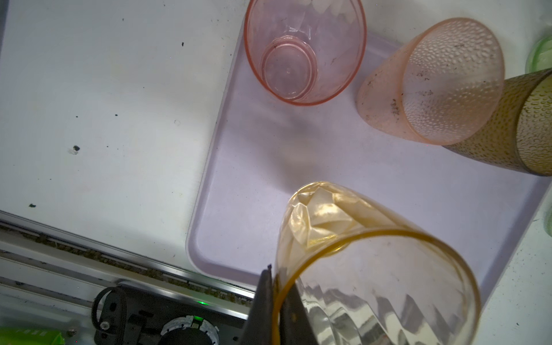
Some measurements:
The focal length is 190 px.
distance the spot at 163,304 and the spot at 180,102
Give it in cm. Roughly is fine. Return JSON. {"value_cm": 21}
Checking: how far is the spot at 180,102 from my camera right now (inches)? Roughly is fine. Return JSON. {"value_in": 7}
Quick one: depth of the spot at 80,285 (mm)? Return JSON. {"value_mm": 214}
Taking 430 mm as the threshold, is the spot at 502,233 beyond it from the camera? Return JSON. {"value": false}
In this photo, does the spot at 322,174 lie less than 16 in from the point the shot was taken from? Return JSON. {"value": true}
